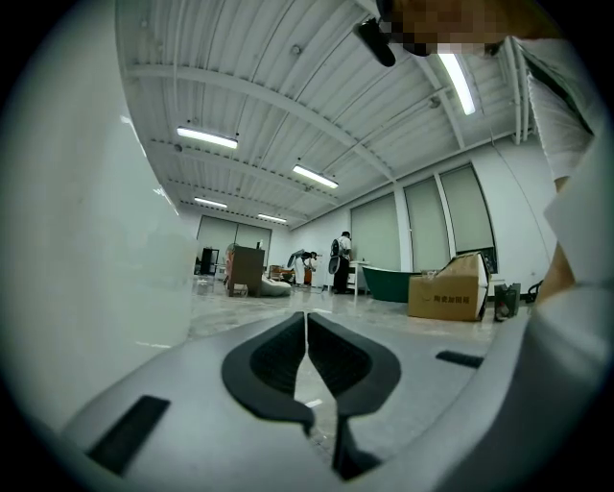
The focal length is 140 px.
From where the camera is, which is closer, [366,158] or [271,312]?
[271,312]

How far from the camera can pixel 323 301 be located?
2.468 meters

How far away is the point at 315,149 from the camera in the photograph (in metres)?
2.892

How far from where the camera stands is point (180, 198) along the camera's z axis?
4.825 meters

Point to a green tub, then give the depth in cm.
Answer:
[389, 285], 253.6 cm

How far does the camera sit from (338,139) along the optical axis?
2.360 meters

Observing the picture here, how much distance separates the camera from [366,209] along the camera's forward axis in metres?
4.255

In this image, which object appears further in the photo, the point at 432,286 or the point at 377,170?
the point at 377,170

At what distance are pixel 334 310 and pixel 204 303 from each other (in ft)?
5.446

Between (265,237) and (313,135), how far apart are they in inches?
193.06

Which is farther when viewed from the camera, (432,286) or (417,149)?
(417,149)

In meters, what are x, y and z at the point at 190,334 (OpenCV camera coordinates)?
(-0.754, 0.595, 0.695)

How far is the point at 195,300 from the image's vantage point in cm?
150.2

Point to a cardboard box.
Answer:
[445, 293]

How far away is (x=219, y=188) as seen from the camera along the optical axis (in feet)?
14.980

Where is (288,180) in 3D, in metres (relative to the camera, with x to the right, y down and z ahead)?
(-0.538, -1.842, 4.005)

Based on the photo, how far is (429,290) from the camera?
1.346m

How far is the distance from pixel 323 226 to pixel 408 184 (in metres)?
3.326

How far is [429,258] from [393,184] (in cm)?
214.8
